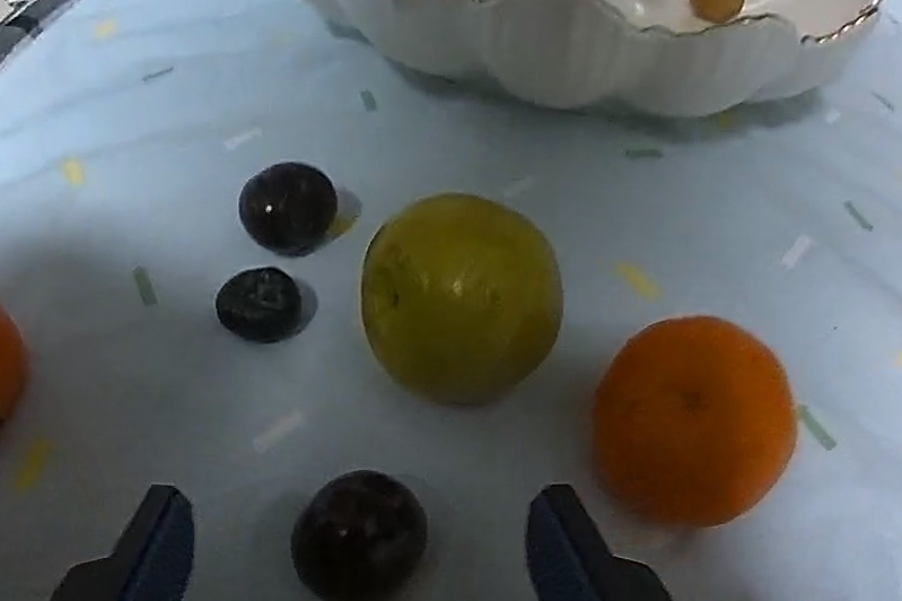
Working up from the photo's lower edge, would the dark plum seen at x=360, y=540 be met later than the green apple seen at x=458, y=301?

No.

If you spun the picture half a turn, which of the green apple seen at x=458, y=301 or the dark plum seen at x=360, y=540 would sit lower in the frame?

The green apple.

